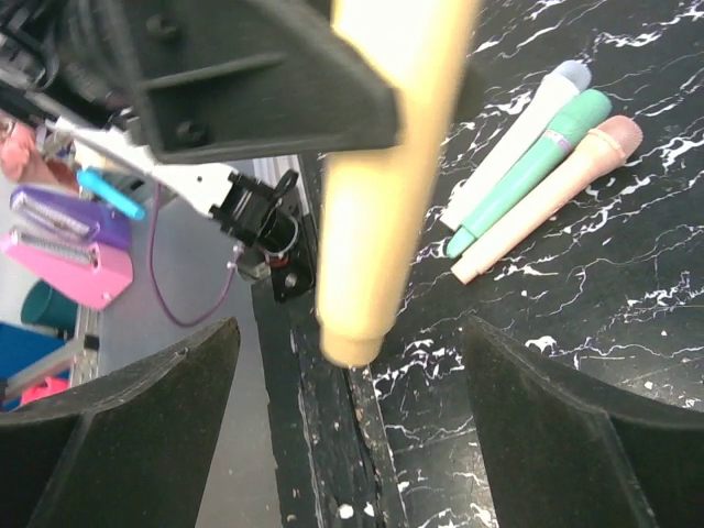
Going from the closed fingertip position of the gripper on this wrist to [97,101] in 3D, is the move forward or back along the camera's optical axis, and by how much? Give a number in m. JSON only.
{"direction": "forward", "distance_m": 0.070}

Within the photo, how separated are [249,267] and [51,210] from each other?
0.422 meters

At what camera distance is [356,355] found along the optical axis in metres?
0.169

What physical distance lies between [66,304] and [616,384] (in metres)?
2.016

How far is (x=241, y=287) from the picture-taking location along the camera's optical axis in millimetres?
678

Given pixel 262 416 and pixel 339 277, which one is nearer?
pixel 339 277

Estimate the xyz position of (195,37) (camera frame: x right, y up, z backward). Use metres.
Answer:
(-0.045, 0.067, -0.123)

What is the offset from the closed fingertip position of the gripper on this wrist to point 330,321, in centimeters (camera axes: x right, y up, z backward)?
(-0.7, 0.0, -0.9)

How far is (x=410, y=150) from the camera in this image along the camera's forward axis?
11.2cm

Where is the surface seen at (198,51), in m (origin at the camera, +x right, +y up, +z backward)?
(-0.045, 0.063, -0.125)

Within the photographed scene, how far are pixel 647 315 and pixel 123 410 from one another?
0.447m

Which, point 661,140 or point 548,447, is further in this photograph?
point 661,140

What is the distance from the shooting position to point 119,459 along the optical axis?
7.2 cm

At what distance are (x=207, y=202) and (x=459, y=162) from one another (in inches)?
12.73

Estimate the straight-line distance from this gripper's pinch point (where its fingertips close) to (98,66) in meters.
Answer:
0.156

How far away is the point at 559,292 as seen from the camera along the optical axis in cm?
44.0

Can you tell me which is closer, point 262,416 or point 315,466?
point 315,466

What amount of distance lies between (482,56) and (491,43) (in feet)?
0.078

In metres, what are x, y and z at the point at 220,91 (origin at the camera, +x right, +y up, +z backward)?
(-0.039, 0.051, -0.125)

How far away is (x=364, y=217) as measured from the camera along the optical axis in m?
0.126

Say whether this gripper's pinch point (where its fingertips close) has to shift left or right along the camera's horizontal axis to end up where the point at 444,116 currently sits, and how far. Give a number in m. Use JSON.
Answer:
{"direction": "right", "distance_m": 0.025}

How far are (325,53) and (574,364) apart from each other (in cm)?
40.5

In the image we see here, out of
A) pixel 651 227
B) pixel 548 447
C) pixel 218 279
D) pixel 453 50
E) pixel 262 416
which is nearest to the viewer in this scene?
pixel 548 447

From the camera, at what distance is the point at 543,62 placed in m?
0.552

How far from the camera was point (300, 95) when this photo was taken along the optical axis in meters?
0.107

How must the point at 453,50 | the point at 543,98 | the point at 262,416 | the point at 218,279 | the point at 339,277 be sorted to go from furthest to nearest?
1. the point at 218,279
2. the point at 262,416
3. the point at 543,98
4. the point at 339,277
5. the point at 453,50

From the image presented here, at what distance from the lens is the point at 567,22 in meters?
0.557
